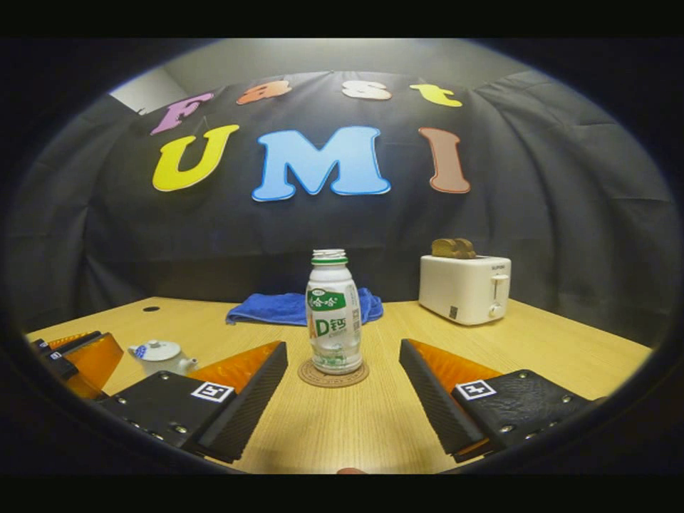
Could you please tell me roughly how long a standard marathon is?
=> A standard marathon is about 42.2 kilometres long.
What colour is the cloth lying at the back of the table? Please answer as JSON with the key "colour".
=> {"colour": "blue"}
Give me the depth of the green label at pixel 326,301. [cm] Just the number.
=> 24.8
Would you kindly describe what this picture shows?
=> A fisheye view shows two gripper fingers over a wooden table holding several household items, with colourful letters on a dark curtain behind.
Is the folded blue towel at pixel 291,308 or is the white toaster at pixel 464,289 the farther one from the camera?
=> folded blue towel
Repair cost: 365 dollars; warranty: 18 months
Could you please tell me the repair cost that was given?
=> The repair cost is 365 dollars.
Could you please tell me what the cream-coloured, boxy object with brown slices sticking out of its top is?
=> It is a toaster with bread in it.
What is the distance between the camera and the wooden table at pixel 526,342? [cm] Just the number.
=> 28.1
